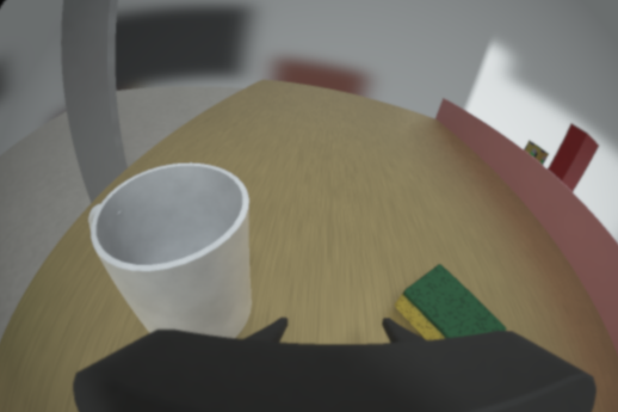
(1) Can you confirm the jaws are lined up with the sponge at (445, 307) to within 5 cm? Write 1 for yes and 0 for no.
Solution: 0
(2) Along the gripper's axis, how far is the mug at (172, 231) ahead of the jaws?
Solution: I'd say 3 cm.
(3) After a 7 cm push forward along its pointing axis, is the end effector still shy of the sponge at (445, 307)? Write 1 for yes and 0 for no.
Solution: 0
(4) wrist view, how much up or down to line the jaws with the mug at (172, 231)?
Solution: Moving 5 cm up aligns it.
